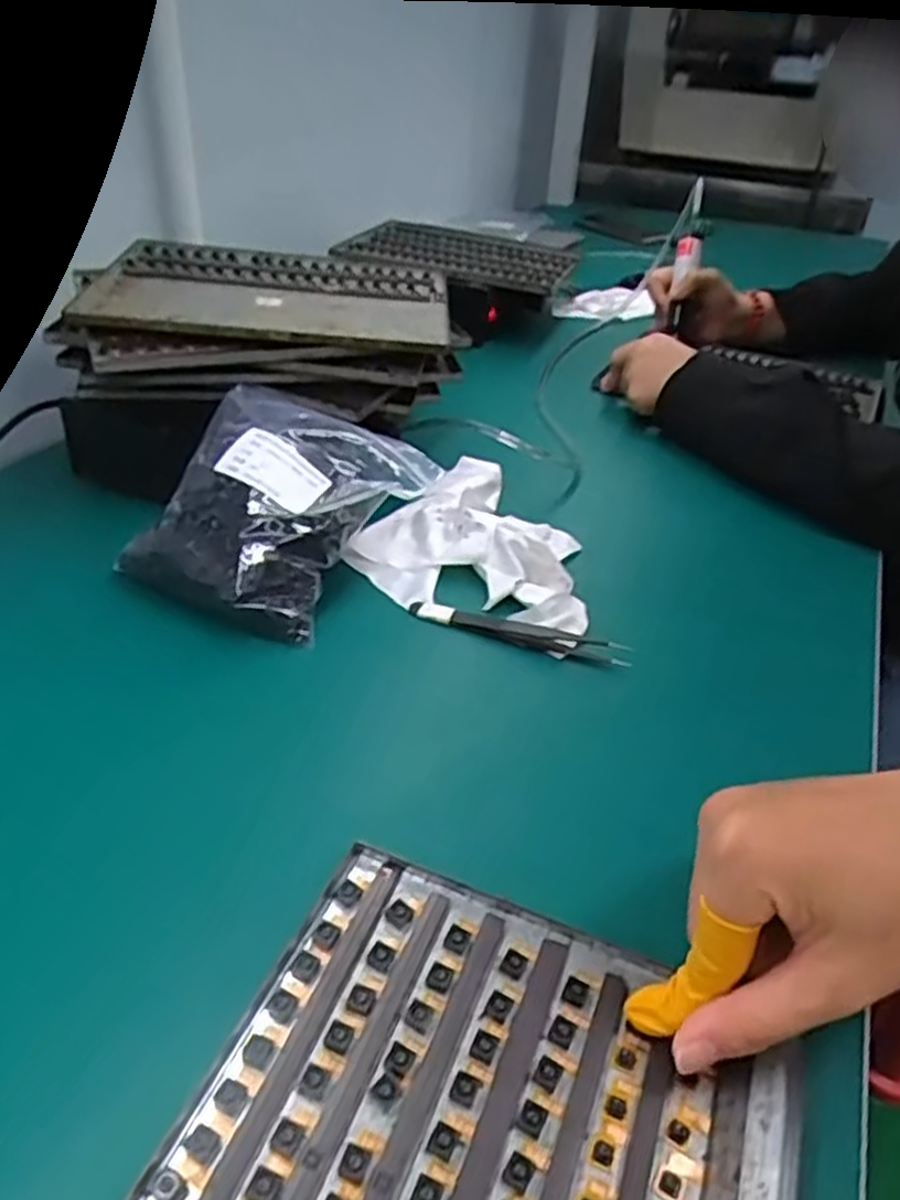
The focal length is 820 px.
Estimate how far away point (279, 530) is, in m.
0.458
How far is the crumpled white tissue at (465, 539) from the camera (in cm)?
53.3
